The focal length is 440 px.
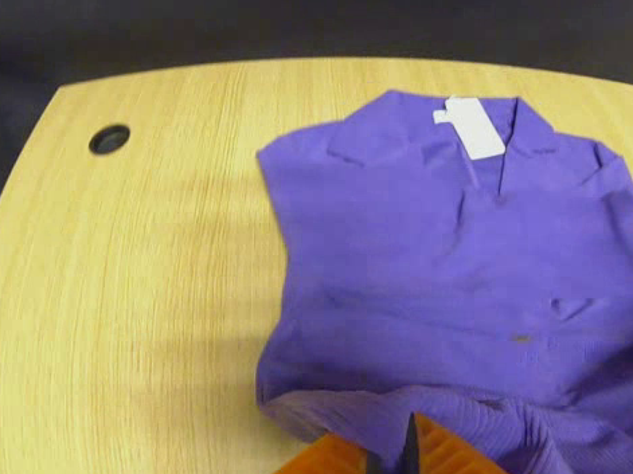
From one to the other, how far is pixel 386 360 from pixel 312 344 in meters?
0.062

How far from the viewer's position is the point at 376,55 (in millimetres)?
556

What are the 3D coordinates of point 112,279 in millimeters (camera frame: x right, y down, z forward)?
(-205, 45, 392)

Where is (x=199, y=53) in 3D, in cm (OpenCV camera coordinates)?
(-16.9, -28.4, 52.7)

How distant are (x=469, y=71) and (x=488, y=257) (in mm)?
350

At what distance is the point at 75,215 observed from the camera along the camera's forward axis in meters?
0.447

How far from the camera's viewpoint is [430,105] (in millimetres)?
513

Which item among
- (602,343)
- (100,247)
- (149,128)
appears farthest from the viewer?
(149,128)

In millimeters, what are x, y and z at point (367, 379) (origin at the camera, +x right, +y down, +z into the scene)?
(37, 126, 317)

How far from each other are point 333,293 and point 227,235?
127 mm

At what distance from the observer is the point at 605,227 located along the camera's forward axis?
38.9cm

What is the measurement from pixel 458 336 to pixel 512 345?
0.049 metres

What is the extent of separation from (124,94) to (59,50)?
134 mm

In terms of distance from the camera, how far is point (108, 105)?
0.548 m

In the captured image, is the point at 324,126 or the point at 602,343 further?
the point at 324,126

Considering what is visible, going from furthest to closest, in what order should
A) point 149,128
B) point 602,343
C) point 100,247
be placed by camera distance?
point 149,128, point 100,247, point 602,343

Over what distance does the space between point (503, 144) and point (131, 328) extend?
1.524ft

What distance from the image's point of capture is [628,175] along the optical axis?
419mm

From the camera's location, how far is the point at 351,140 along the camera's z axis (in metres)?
0.474

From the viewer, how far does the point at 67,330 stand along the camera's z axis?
36.2 centimetres

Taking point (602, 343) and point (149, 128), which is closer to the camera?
point (602, 343)

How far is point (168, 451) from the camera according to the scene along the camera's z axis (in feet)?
0.980
